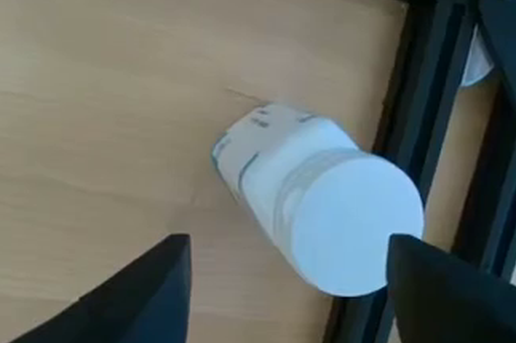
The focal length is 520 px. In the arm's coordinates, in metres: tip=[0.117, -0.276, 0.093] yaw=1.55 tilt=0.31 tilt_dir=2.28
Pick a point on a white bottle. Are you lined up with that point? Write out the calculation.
White bottle: at (331, 200)
Spot straight below the gripper: (227, 199)
Offset right in the picture ≈ 0.019 m
Offset up in the picture ≈ 0.007 m
Picture right, in the arm's axes = (cos(yaw), sin(yaw)) = (cos(1.55), sin(1.55)) = (0.021, 1.000)
Picture up, in the arm's axes = (-sin(yaw), cos(yaw)) = (-1.000, 0.021)
Move = offset right * picture right + offset up * picture up = 0.019 * (0.021, 1.000) + 0.007 * (-1.000, 0.021) = (-0.007, 0.019) m
New position = tip + move = (0.117, -0.276) + (-0.007, 0.019) = (0.110, -0.257) m
Length of the move = sqrt((-0.007)^2 + 0.019^2) = 0.02025 m
Lined up (within 0.02 m)? 0.02025 >= 0.02, so no
